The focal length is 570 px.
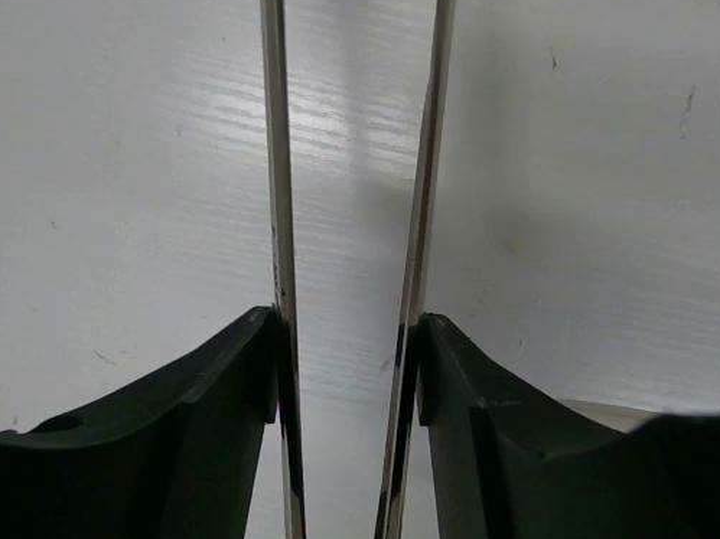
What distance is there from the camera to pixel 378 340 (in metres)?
0.213

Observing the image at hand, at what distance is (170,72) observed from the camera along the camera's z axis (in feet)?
0.664

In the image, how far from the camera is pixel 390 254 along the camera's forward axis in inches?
8.08

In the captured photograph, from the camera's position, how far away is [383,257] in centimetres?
20.6

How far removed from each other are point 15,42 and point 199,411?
0.624 feet

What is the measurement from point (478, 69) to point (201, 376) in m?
0.140

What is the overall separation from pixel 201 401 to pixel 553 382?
5.98 inches

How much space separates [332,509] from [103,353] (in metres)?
0.114

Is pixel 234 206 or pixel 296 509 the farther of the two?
pixel 296 509

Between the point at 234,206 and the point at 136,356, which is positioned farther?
the point at 136,356

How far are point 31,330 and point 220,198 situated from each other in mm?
103

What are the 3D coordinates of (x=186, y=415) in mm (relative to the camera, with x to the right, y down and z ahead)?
(-26, 22, 84)

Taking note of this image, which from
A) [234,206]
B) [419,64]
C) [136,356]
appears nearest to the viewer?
[419,64]

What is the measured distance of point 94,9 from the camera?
0.202m

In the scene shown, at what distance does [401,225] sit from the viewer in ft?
0.663

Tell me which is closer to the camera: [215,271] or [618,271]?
[618,271]

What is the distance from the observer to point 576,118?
18.5 centimetres

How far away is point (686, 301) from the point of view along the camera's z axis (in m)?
0.193

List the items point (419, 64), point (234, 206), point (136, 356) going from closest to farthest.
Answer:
1. point (419, 64)
2. point (234, 206)
3. point (136, 356)

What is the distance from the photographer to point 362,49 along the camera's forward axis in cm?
19.1

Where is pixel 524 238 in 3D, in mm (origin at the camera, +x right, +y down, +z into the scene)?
(57, -11, 197)

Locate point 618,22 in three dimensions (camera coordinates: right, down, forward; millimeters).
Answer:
(82, -79, 177)

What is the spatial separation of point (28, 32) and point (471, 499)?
0.732 ft
